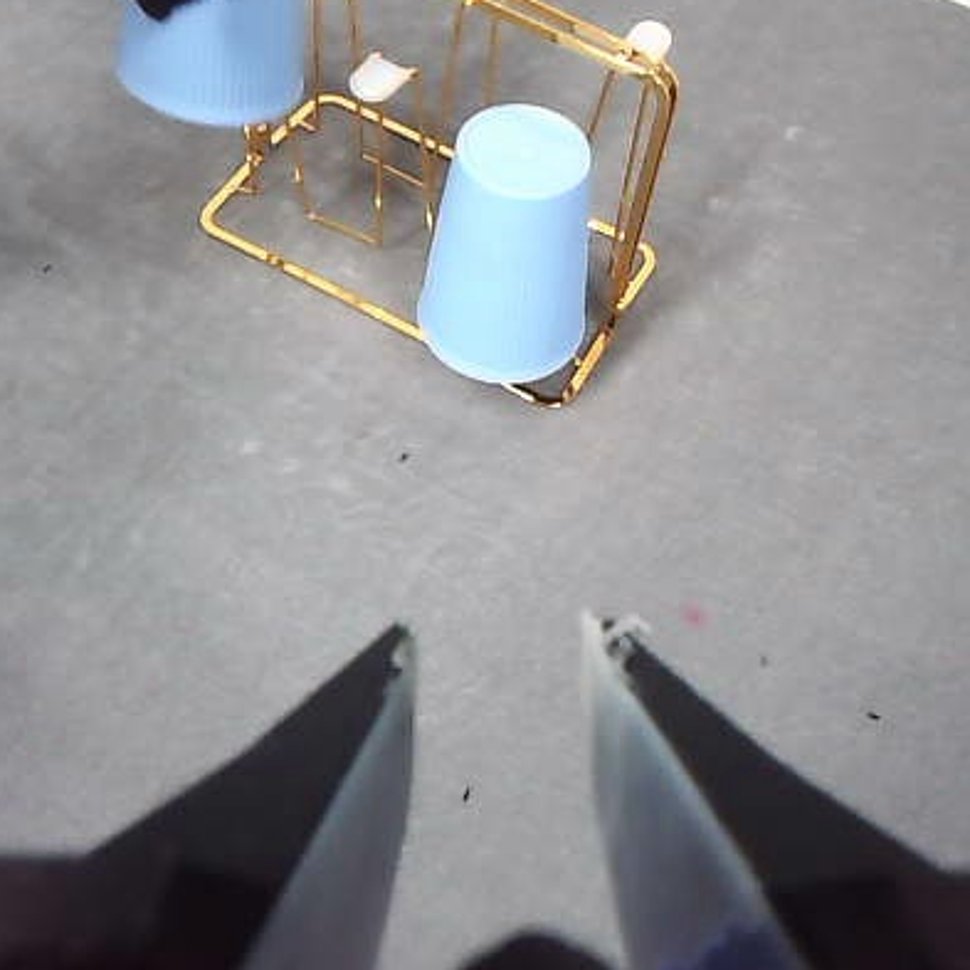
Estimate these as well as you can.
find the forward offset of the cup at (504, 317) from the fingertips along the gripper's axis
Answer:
360 mm
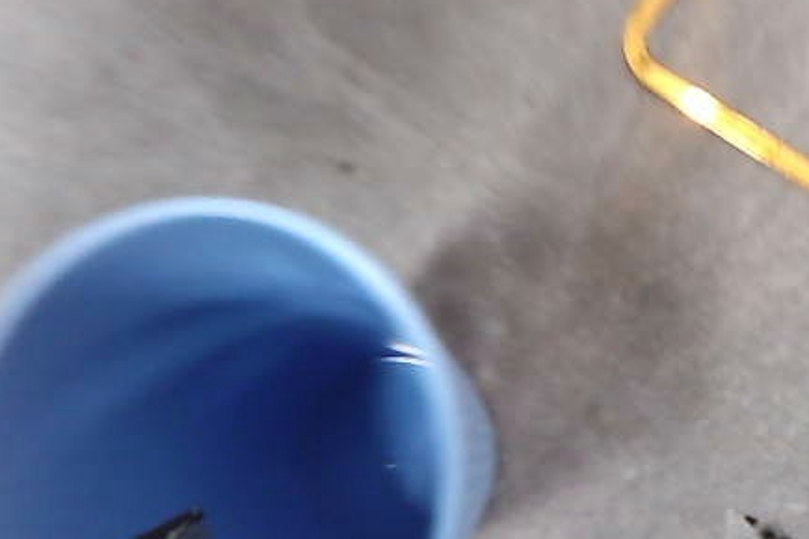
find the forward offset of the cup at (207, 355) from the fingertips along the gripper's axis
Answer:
49 mm
